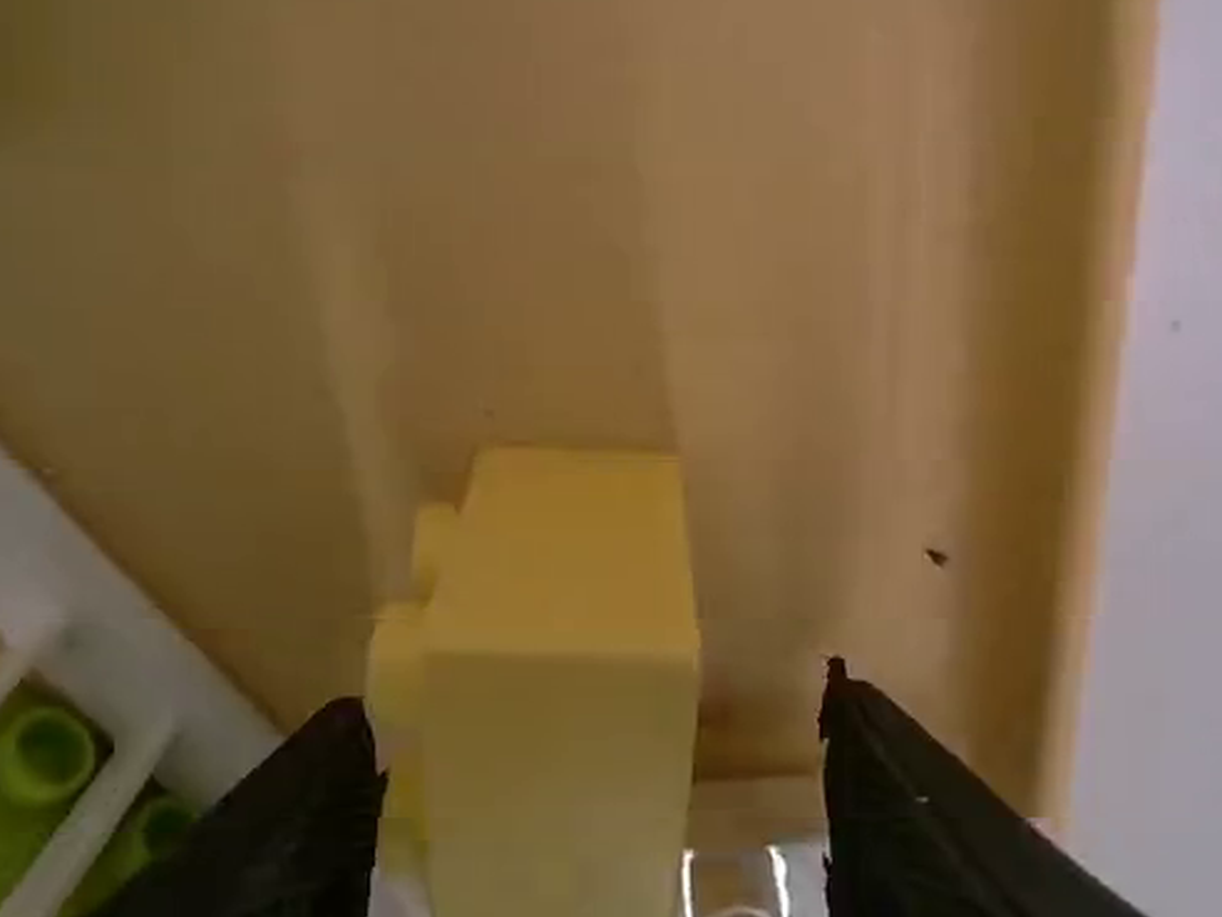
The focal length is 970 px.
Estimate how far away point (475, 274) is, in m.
0.09
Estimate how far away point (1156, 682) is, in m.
0.11
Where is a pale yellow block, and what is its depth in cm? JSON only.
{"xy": [560, 622], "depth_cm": 7.1}
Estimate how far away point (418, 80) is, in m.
0.08
